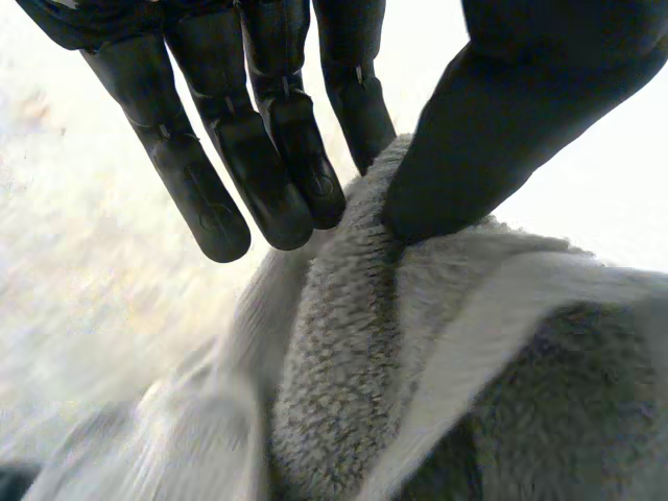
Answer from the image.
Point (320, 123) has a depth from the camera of 0.57m.
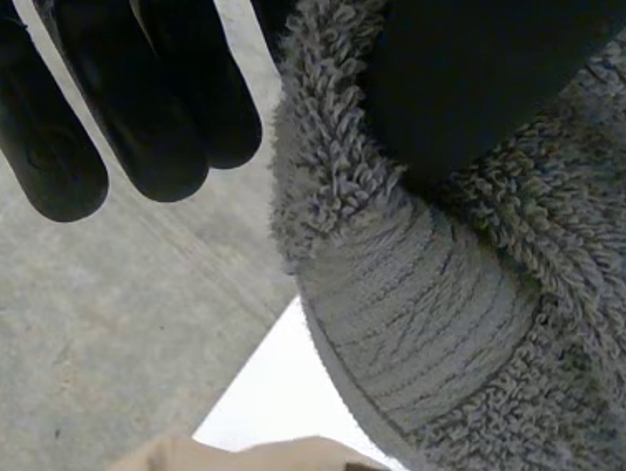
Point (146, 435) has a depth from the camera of 0.59m.
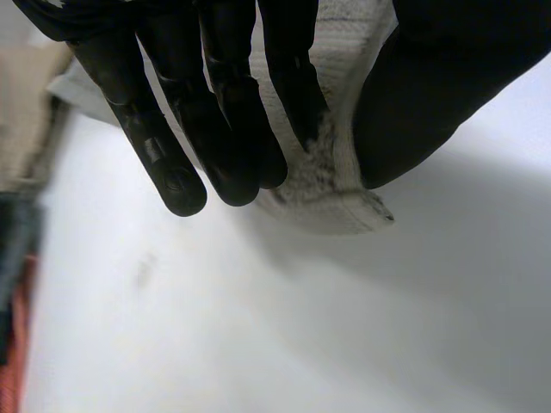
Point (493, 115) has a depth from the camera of 0.16m.
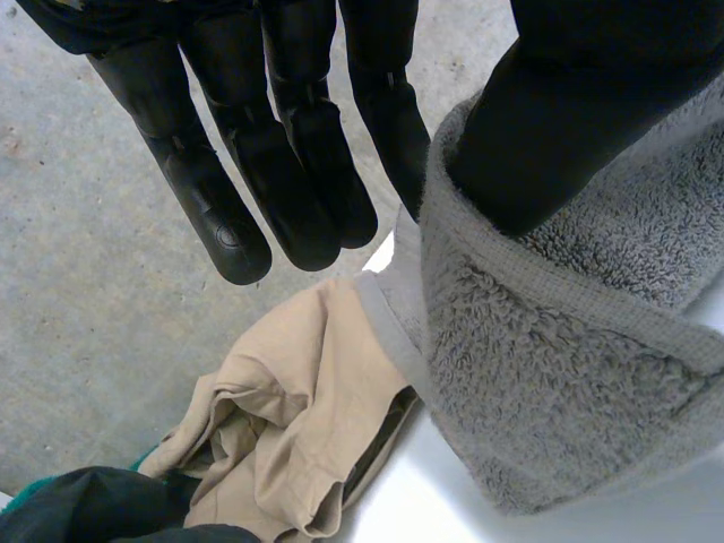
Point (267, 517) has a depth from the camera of 0.30m.
